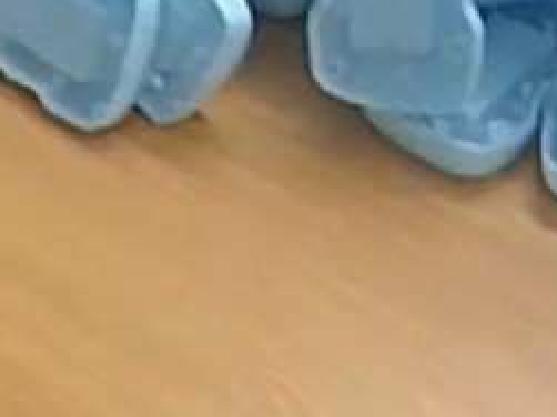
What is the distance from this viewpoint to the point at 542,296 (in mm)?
447

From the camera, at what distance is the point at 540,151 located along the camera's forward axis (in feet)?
1.561

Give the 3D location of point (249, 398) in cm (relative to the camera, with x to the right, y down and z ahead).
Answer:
(-0.8, 5.1, 41.4)

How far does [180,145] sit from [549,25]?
0.443 ft

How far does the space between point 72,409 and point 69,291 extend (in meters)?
0.042

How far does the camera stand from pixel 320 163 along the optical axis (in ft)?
1.607

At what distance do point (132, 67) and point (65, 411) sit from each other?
0.126 metres

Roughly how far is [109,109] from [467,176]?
0.116 m

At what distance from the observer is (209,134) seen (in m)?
0.498

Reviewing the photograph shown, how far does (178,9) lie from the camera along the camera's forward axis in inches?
19.28

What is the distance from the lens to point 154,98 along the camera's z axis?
501 millimetres

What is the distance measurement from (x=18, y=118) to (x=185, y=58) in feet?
0.190

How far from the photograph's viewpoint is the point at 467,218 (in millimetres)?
470

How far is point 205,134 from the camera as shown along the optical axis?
0.499 metres

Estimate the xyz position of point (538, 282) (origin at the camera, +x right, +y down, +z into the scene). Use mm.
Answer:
(77, 22, 451)

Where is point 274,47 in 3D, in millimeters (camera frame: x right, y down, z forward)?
(-2, -56, 526)

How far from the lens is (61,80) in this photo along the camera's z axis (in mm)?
503
